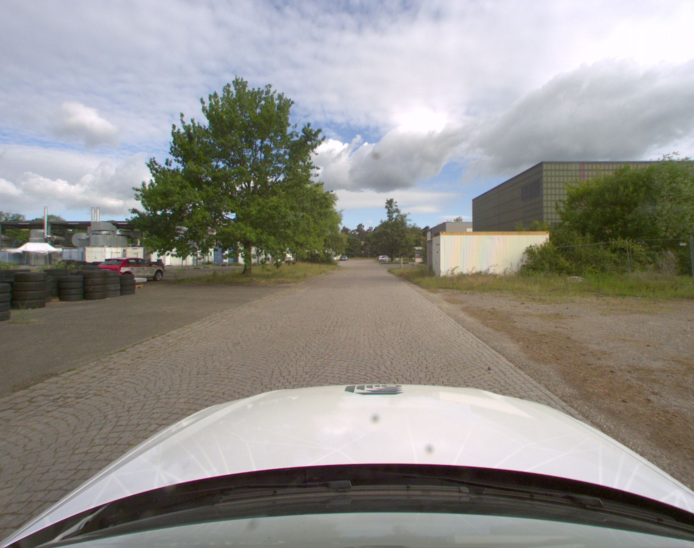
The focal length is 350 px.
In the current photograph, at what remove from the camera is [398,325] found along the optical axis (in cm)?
774

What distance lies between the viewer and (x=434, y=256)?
68.1 ft

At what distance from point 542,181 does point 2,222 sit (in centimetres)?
7784

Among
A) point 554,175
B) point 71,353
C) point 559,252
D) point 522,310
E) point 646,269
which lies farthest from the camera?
point 554,175

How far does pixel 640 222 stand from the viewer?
56.2ft

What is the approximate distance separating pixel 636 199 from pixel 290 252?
1891cm

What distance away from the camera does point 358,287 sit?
1704cm

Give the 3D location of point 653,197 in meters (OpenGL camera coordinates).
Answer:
(16.55, 4.04, -17.41)

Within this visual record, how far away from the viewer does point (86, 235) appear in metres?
58.3

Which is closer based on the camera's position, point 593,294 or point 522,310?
point 522,310

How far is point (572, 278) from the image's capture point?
15710mm

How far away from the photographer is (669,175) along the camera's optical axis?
16124mm

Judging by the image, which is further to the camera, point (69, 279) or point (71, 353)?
point (69, 279)

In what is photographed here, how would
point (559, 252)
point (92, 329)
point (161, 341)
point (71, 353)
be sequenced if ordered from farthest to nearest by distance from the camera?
point (559, 252) > point (92, 329) > point (161, 341) > point (71, 353)

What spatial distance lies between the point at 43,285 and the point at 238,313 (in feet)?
19.7

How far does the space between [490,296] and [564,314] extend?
12.2 feet

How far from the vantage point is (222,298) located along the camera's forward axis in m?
13.2

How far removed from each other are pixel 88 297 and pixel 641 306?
17914mm

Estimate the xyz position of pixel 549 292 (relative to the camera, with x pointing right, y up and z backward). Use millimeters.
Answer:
(7739, -707, -12768)

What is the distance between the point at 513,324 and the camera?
7.60m

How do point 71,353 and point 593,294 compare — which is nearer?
point 71,353

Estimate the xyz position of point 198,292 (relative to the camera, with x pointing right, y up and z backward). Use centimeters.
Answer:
(-634, -76, -1555)

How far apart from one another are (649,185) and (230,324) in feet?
72.5
